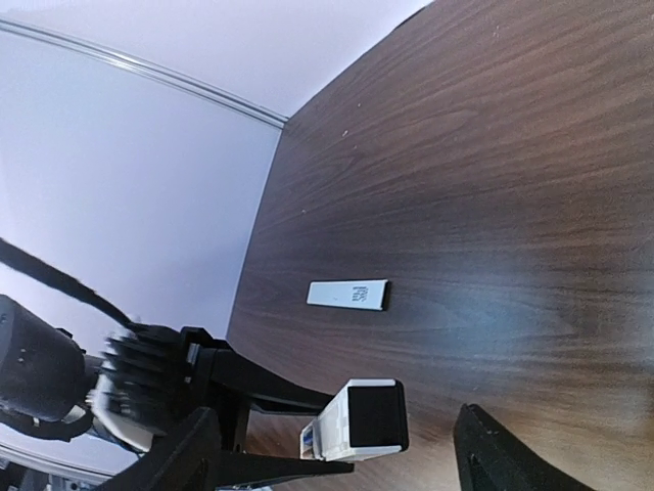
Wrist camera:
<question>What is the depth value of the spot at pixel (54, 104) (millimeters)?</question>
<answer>The spot at pixel (54, 104) sits 613mm from the camera.</answer>
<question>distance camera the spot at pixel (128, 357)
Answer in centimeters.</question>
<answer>The spot at pixel (128, 357) is at a depth of 15.0cm.</answer>
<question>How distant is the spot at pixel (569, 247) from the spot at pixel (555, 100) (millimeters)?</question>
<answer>Measured point to point, the spot at pixel (555, 100) and the spot at pixel (569, 247) are 116mm apart.</answer>
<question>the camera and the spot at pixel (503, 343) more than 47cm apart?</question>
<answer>no</answer>
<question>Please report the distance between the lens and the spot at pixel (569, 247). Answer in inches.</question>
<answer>Relative to the camera, the spot at pixel (569, 247) sits at a depth of 7.1in.</answer>
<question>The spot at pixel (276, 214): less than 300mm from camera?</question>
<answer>no</answer>
